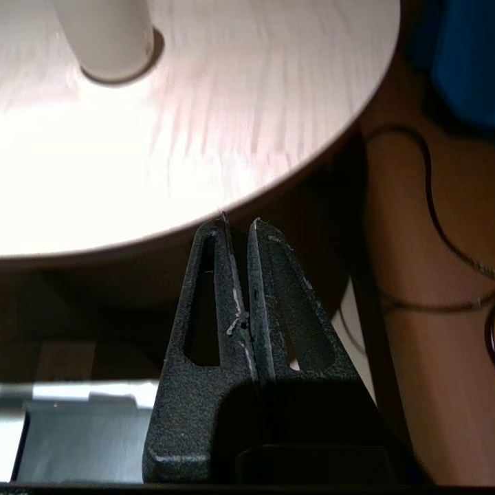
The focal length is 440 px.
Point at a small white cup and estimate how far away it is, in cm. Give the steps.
Pixel: (105, 25)
Edge pixels: (68, 41), (153, 41)
Size in the image = 153 − 68 = 85 px
True size ≈ 7.1 cm
Depth = focal length × true size / size in the image = 440 × 7.1 / 85 = 36.8 cm
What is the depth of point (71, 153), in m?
0.35
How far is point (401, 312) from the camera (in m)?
0.61
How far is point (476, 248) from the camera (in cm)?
61.7
